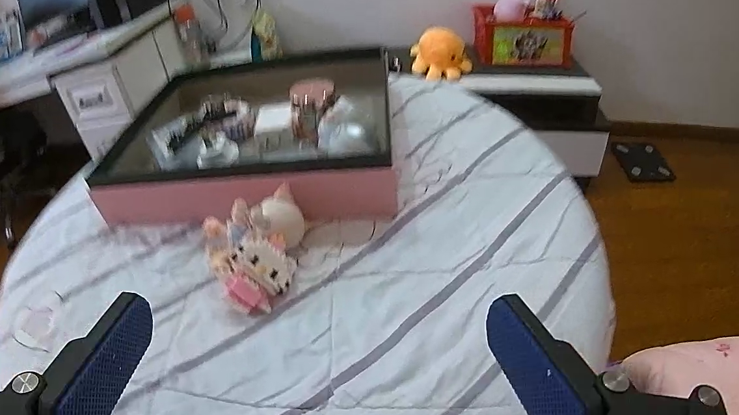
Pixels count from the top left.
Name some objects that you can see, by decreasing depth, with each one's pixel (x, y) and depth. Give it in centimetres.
- black bathroom scale: [641, 162]; 123.7 cm
- orange octopus plush: [439, 53]; 113.4 cm
- red toy box: [537, 42]; 111.0 cm
- pink display box: [138, 181]; 32.4 cm

